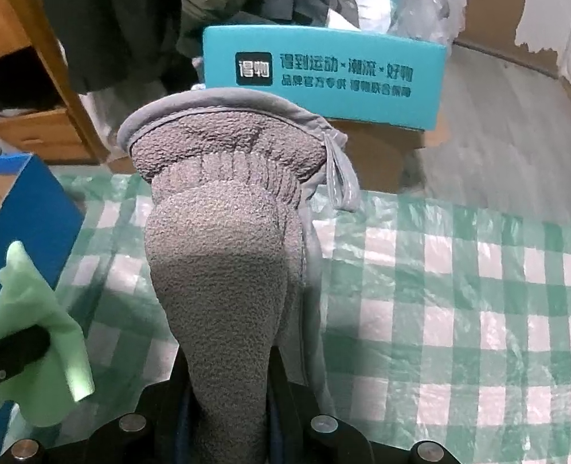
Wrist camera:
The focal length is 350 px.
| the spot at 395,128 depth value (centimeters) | 52.5 |
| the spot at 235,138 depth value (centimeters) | 10.5 |
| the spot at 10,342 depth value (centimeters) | 12.2 |
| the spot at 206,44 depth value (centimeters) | 43.6 |
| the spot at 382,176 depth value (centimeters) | 63.4 |
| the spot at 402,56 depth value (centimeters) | 42.8 |
